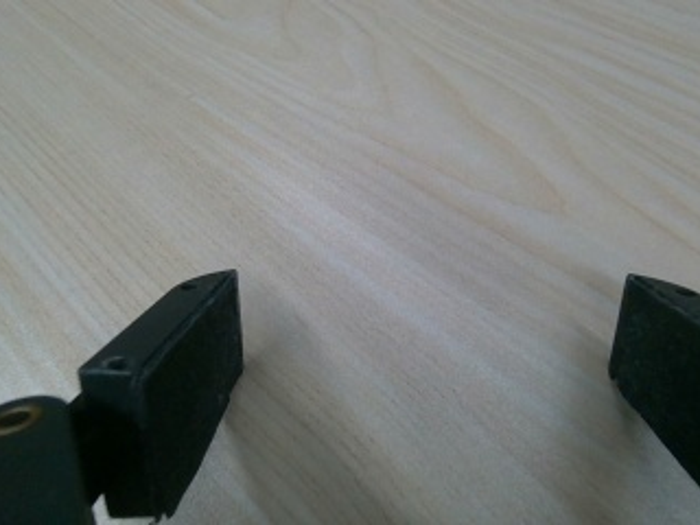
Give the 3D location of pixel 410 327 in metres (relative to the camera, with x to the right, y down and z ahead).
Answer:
(0.014, 0.015, 0.108)

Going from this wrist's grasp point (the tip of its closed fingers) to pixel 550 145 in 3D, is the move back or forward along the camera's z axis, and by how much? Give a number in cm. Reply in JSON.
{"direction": "forward", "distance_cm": 2.0}

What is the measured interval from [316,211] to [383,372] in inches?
1.80

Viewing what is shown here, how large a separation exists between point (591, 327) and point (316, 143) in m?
0.09

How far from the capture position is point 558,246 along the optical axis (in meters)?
0.12

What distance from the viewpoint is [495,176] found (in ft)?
0.42

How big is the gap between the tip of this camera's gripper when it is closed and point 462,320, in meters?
0.01

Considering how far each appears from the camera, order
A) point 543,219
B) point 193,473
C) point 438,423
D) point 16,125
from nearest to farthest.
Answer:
point 193,473 → point 438,423 → point 543,219 → point 16,125

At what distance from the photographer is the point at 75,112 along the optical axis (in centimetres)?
14.5

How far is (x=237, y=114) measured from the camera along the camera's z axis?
0.465 ft

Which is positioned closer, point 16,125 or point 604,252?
point 604,252

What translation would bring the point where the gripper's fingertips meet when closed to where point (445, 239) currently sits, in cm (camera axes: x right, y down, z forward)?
(0.8, -1.2, 0.6)

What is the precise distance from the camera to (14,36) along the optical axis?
16.4cm

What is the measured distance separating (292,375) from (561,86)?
11.7 cm

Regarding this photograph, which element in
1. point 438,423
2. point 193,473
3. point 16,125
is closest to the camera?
point 193,473

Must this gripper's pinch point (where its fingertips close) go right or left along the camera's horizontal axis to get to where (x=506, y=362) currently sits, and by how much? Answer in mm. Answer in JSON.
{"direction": "right", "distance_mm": 18}

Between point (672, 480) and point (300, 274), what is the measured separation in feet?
0.29

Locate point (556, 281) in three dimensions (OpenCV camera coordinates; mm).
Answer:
(50, 4, 111)

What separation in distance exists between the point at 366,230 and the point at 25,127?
106 millimetres

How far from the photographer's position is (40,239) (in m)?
0.12

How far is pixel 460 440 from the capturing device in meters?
0.10

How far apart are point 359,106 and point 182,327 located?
0.10m

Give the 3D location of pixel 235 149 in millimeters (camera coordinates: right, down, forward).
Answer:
(-32, -32, 135)

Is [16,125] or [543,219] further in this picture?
[16,125]

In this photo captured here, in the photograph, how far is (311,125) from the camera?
138 millimetres

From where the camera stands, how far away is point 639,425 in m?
0.10
